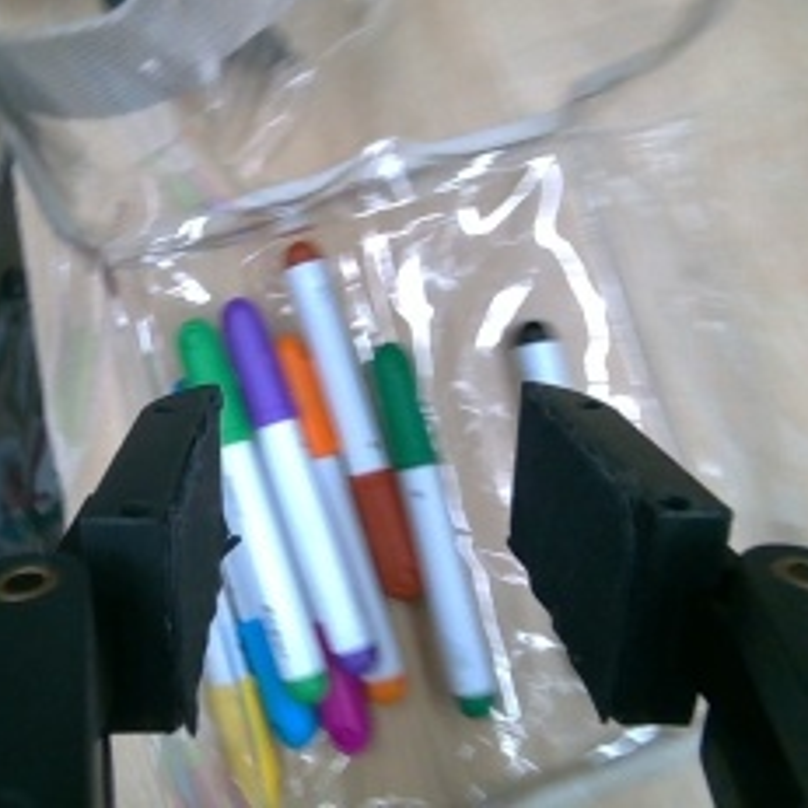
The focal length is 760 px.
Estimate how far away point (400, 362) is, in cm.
27.8
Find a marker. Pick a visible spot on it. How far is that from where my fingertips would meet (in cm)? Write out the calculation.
Where the fingertips would meet: at (366, 432), depth ≈ 11.2 cm
Marker: at (414, 456), depth ≈ 27.2 cm
Ahead = object depth - fingertip depth = 27.2 - 11.2 = 16.0 cm
Right of the fingertips ≈ 3.0 cm
Down from the fingertips ≈ 1.8 cm
Distance = √(ahead² + right² + down²) = √(16.0² + 3.0² + 1.8²) = 16.4 cm
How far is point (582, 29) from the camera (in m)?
0.316
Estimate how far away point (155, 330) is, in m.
0.291
